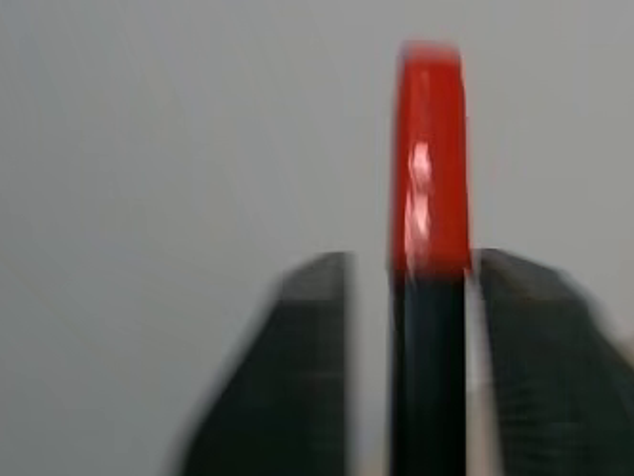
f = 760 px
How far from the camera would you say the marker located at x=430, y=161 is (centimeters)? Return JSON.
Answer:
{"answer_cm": 10.3}
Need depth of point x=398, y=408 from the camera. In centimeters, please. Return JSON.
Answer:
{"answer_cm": 9.6}
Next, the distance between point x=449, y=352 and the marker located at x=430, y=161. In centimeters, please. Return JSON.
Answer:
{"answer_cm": 2.6}
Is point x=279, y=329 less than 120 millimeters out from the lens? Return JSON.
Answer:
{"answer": true}
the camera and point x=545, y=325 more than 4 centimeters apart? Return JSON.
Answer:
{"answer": true}
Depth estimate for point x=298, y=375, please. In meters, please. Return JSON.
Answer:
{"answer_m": 0.077}
